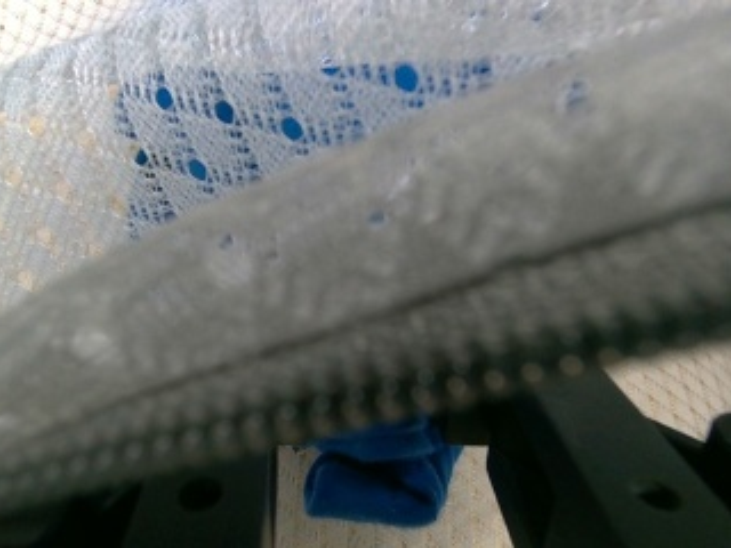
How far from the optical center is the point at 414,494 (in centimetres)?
8.2

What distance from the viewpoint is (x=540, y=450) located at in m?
0.06

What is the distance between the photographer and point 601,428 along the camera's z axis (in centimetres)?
6.2

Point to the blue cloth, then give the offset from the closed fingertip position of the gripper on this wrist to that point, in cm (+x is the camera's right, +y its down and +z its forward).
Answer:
(380, 473), offset (0.0, 3.1, -3.0)

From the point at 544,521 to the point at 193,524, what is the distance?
4.3 cm

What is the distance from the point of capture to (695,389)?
0.15 m

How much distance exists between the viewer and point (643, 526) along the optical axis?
0.05 m

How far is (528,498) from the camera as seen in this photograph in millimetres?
67

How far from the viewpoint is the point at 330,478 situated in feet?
0.27

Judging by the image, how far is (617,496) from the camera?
0.168 feet

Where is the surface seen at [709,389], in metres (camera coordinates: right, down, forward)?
(0.099, 0.033, 0.150)

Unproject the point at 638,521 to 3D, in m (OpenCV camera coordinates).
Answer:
(0.026, 0.024, 0.049)
